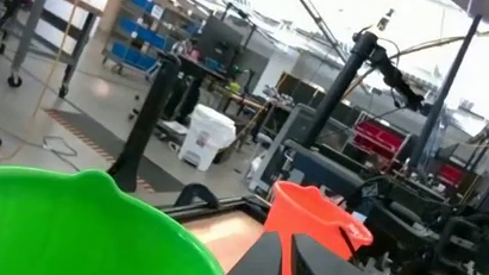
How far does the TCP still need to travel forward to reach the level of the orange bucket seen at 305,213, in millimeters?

about 376 millimeters

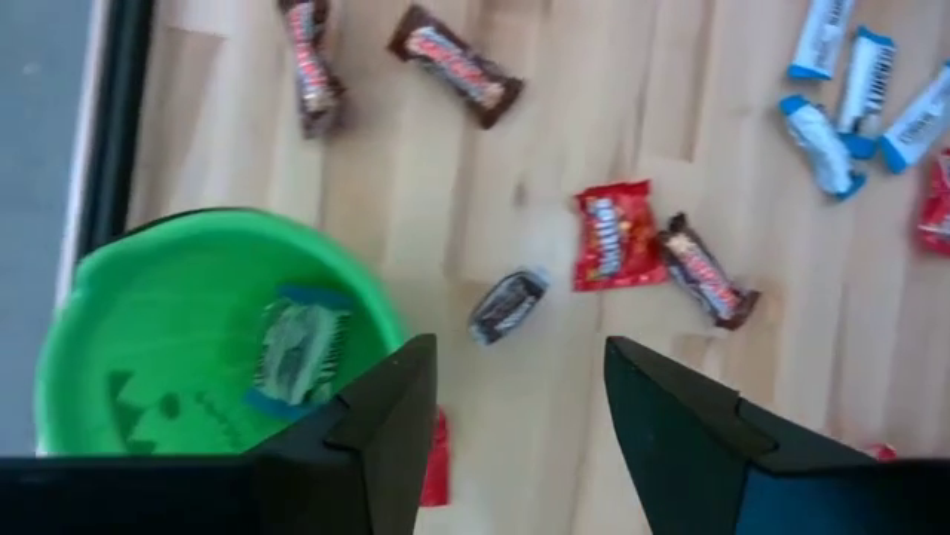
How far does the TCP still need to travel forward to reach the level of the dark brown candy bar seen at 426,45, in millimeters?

about 260 millimeters

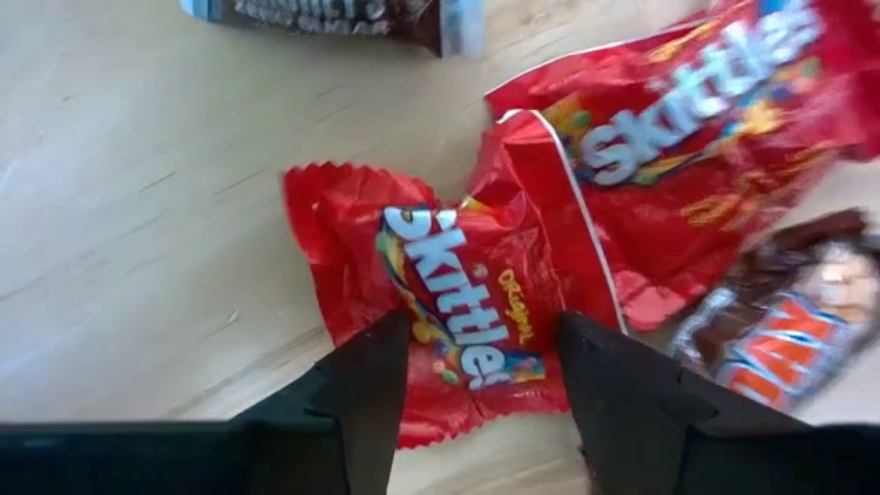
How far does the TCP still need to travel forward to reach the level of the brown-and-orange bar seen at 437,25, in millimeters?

about 17 millimeters

